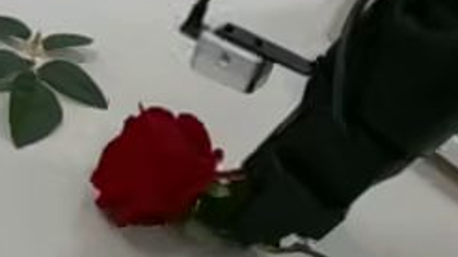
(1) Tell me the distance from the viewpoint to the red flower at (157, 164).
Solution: About 0.440 meters.
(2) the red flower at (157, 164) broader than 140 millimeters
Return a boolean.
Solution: false
